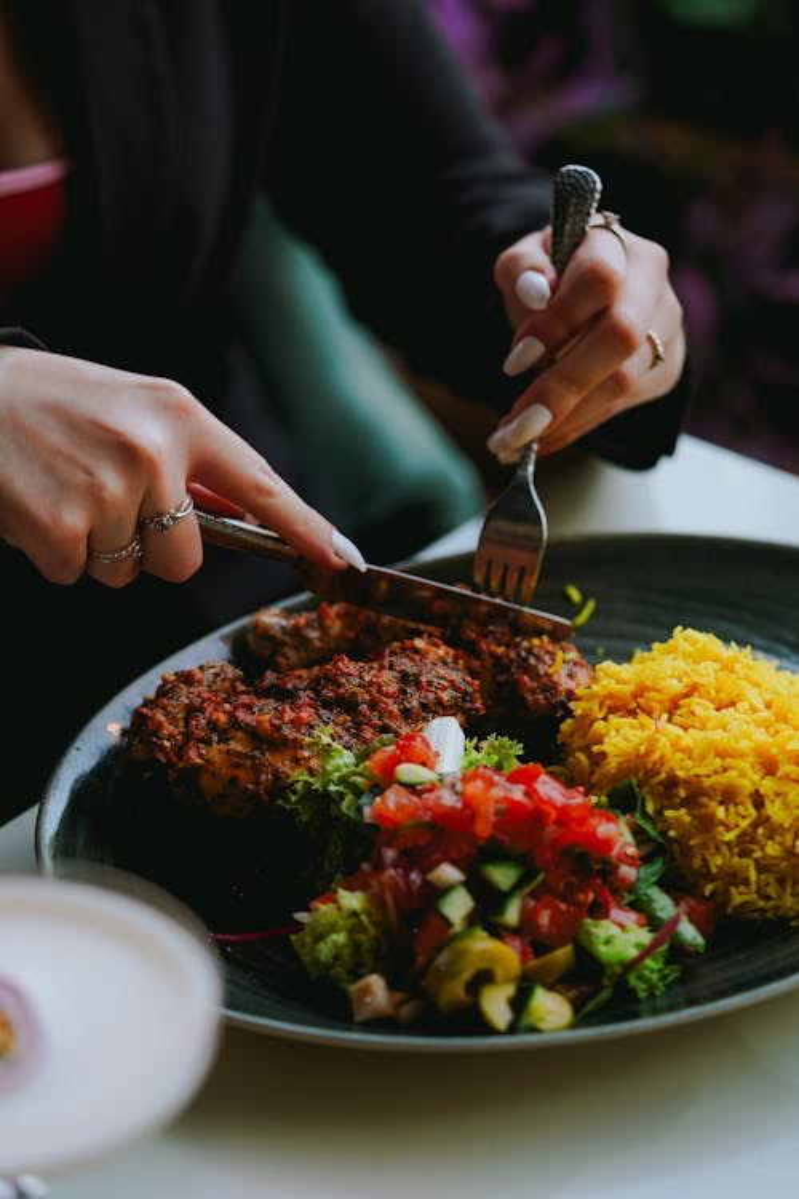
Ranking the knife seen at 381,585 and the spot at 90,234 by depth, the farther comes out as the spot at 90,234.
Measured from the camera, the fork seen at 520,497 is 74.8 centimetres away.
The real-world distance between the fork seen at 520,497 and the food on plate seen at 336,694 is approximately 11.8 centimetres.
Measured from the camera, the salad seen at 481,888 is 58.7 centimetres away.
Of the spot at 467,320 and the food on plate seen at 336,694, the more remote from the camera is the spot at 467,320.
